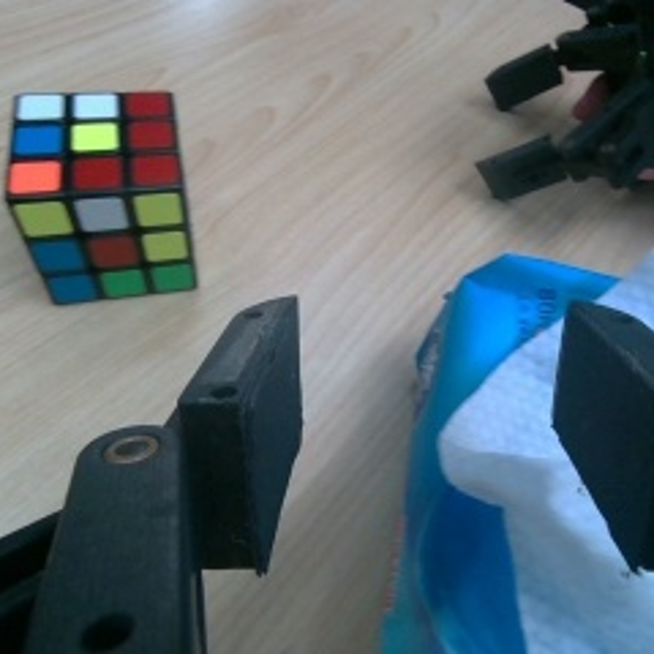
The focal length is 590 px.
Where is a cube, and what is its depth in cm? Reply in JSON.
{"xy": [96, 189], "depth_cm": 19.4}
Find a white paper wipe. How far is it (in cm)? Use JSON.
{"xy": [595, 606], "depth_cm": 12.6}
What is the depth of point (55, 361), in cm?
21.7
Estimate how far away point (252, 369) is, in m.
0.08
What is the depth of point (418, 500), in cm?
15.5
